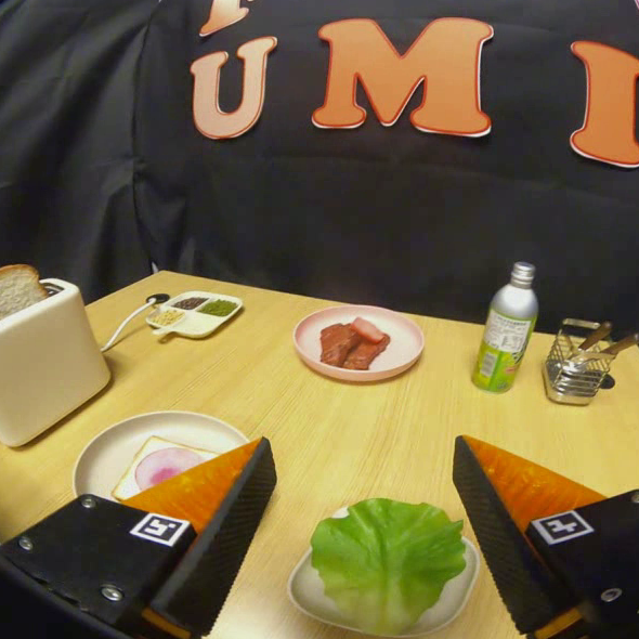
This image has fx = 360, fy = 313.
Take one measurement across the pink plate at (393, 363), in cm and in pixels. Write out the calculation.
Actual size ≈ 18.9 cm
Edge pixels: (295, 343), (424, 343)
Size in the image = 424 − 295 = 129 px
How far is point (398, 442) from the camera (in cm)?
34.6
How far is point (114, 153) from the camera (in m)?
0.812
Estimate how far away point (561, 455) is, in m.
0.309
